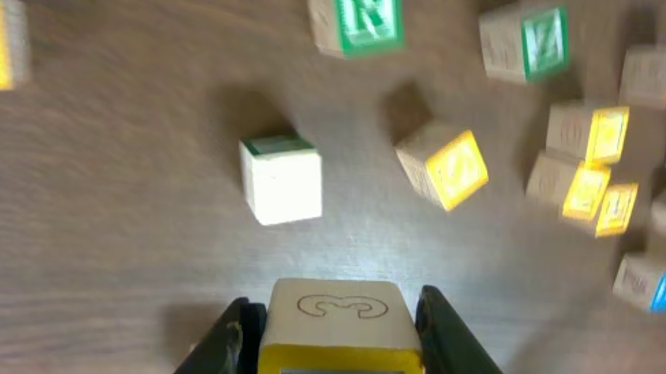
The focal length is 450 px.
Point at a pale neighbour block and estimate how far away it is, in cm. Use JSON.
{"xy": [438, 153], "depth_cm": 22.4}
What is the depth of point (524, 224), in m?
0.305
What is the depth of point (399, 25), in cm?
19.4
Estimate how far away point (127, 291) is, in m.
0.215
